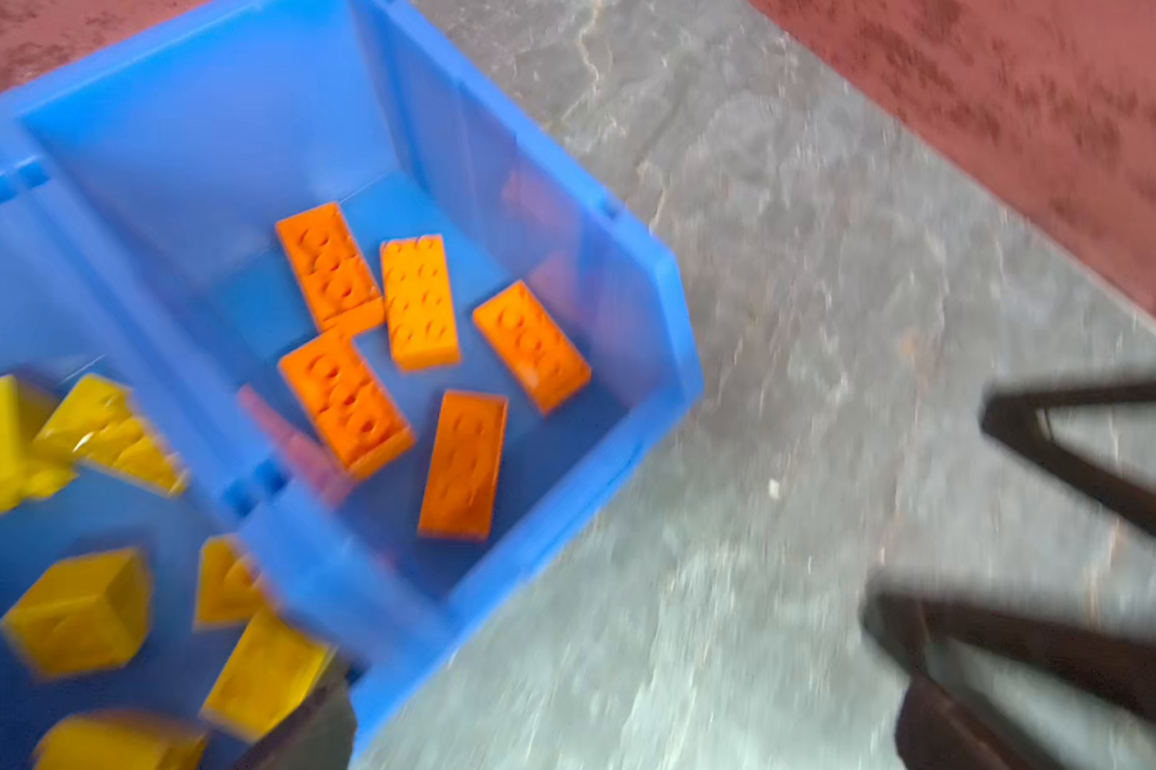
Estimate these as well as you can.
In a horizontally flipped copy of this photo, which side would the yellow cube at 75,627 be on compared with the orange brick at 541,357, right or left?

right

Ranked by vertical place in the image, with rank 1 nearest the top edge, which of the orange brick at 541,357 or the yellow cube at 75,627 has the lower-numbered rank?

the orange brick

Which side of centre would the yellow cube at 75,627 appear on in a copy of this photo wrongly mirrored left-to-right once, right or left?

right

